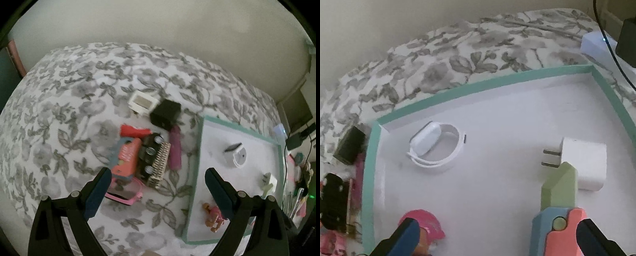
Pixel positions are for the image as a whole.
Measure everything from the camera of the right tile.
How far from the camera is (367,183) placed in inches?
7.20

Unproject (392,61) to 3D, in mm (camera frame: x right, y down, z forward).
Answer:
(-197, -161, 384)

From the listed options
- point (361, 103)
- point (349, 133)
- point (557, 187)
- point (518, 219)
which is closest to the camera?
point (557, 187)

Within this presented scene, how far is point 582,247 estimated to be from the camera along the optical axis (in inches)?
2.97

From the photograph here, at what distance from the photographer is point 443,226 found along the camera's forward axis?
160 mm

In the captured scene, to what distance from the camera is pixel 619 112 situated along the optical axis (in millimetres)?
164

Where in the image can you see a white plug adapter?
(585, 160)

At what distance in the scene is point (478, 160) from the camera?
0.19 metres

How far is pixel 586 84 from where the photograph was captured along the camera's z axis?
21.2 centimetres

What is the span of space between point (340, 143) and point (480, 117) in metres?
0.22

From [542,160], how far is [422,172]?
12.9 cm

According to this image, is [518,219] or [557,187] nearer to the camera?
[557,187]

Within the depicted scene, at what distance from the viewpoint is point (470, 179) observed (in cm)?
18.1

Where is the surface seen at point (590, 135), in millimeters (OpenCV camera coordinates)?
(120, 3, 176)

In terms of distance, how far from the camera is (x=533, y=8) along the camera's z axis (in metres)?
0.41

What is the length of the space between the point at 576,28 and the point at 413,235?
0.42 m

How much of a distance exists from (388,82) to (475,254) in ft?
1.08

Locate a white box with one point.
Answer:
[606,50]

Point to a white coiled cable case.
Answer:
[435, 148]

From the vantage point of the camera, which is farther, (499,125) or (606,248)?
(499,125)
